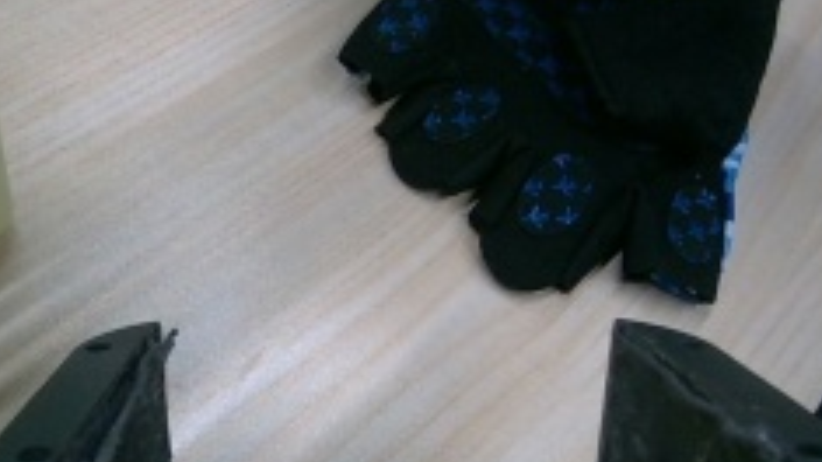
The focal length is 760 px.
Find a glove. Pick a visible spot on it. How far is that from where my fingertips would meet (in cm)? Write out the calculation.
Where the fingertips would meet: pixel (393, 369), depth ≈ 11.4 cm
Glove: pixel (561, 47), depth ≈ 17.0 cm
Ahead = object depth - fingertip depth = 17.0 - 11.4 = 5.6 cm
Right of the fingertips ≈ 4.2 cm
Down from the fingertips ≈ -6.8 cm
Distance = √(ahead² + right² + down²) = √(5.6² + 4.2² + (-6.8)²) = 9.8 cm
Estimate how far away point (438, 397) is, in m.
0.133
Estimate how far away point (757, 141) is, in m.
0.184
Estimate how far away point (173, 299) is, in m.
0.132
